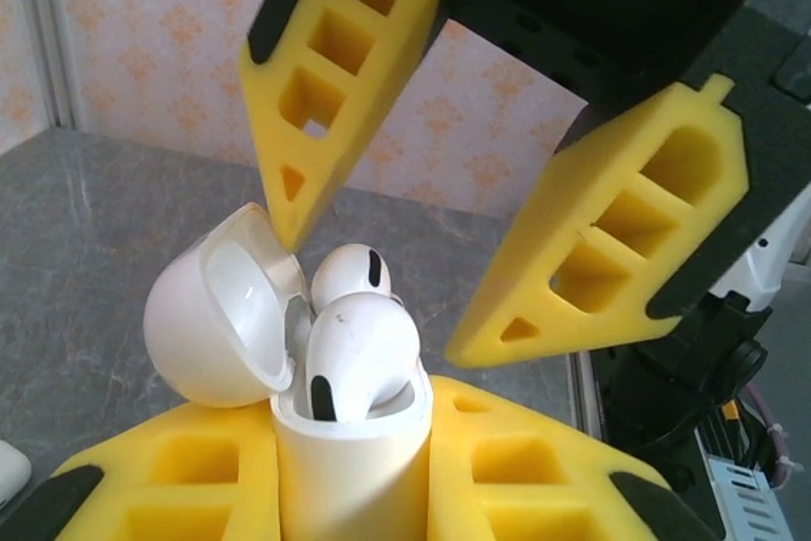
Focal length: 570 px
### Any idea how wide the lid is? I need it in cm. Just the number.
2

### How far does the camera sit from the lid? I need it in cm. Just the number.
7

### Estimate the camera's range to the white charging case. I need it in cm. Just the number.
7

